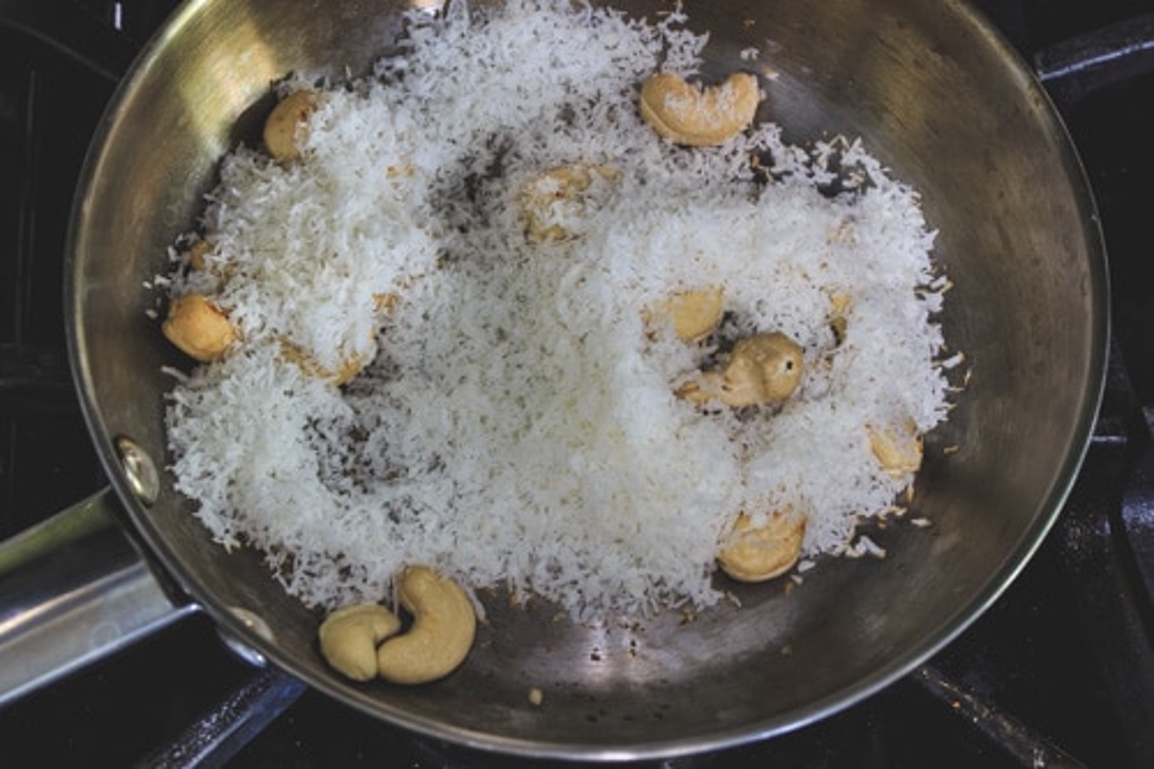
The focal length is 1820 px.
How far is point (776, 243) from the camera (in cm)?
38.2
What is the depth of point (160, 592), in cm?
32.8
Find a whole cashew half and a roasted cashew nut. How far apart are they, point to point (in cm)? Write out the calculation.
Whole cashew half: pixel (700, 109), depth ≈ 39.4 cm
Roasted cashew nut: pixel (751, 375), depth ≈ 37.3 cm
Offset in the image plane ≈ 5.8 cm
Depth offset = 39.4 - 37.3 = 2.1 cm
Distance = √(offset in the image plane² + depth offset²) = √(5.8² + 2.1²) = 6.2 cm
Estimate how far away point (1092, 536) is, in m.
0.368
